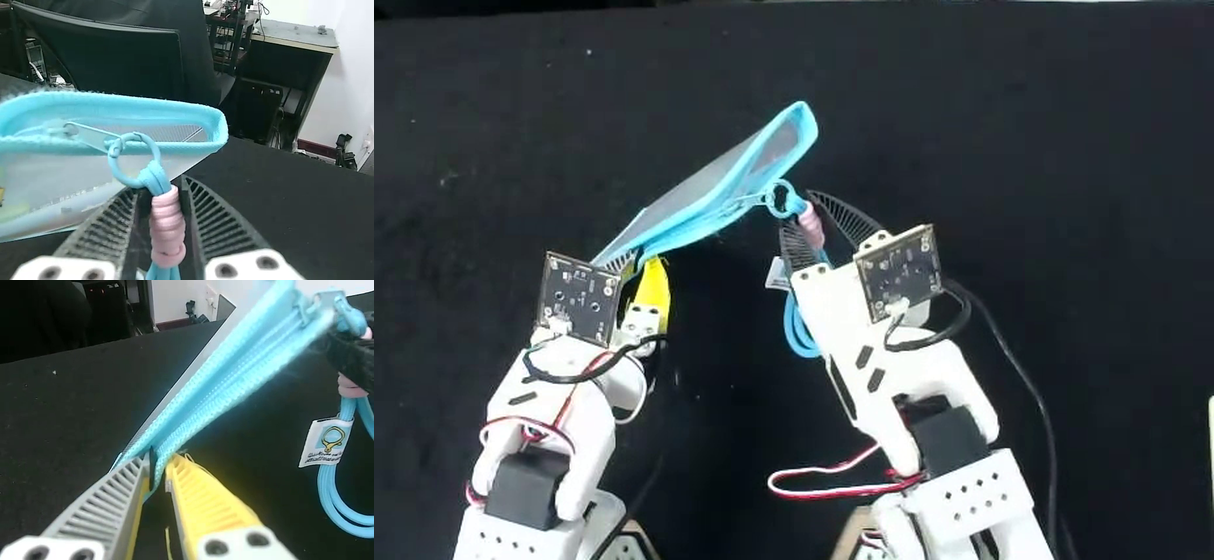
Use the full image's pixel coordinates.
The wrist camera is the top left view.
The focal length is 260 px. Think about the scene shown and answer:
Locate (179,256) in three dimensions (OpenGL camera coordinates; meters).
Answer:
(-0.002, -0.056, -0.125)

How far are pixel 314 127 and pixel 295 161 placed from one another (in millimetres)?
1289

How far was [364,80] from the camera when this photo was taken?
4.211 feet

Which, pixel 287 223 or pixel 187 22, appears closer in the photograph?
pixel 287 223

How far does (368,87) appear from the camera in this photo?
127.7 centimetres

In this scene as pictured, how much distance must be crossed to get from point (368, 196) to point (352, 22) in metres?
1.242

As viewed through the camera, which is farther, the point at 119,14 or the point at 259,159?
the point at 119,14

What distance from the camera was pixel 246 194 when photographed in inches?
13.39

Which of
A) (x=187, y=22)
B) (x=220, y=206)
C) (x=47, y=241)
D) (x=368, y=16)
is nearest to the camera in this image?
(x=220, y=206)

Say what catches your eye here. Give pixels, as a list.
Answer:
- zipper slider (61,129)
- zipper pull ring (133,157)
- pink beaded cord (164,224)
- dark chair (118,52)

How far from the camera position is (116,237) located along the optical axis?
8.7cm

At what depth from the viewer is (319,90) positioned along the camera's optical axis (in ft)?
4.780

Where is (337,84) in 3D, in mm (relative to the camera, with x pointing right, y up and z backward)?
(803, 274, -1382)

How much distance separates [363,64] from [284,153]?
117.1cm

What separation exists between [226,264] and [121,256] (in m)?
0.031

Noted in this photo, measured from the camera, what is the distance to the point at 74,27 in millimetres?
533

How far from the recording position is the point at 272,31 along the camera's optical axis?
130.0 centimetres

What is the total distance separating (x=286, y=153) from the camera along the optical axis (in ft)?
1.351
